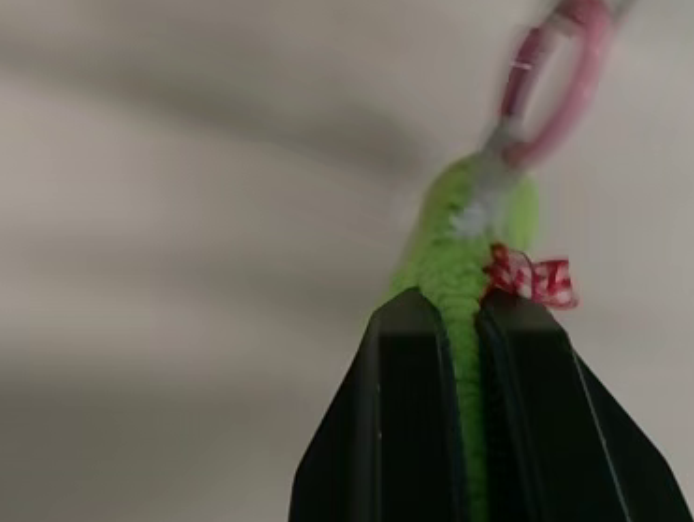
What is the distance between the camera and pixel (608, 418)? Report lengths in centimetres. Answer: Close to 6.9 centimetres.
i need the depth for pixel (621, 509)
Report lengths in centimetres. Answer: It's 6.2 centimetres away.
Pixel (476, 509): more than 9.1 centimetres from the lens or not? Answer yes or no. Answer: No.
